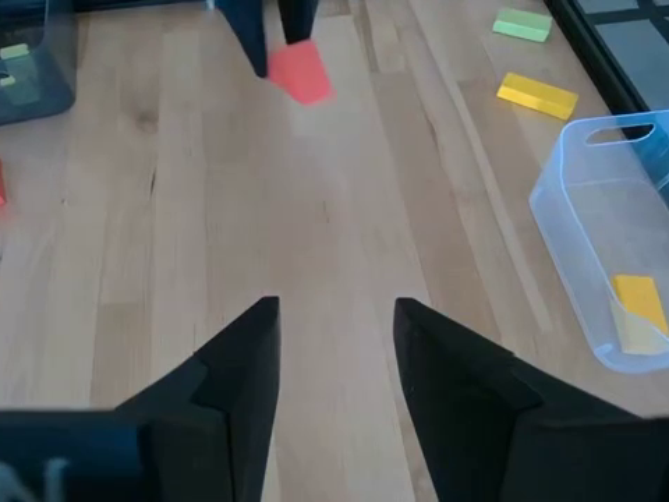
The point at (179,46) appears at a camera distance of 52.3 centimeters.
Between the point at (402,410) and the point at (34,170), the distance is 41.4 centimeters.
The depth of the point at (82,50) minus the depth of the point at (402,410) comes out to 16.4 centimeters.
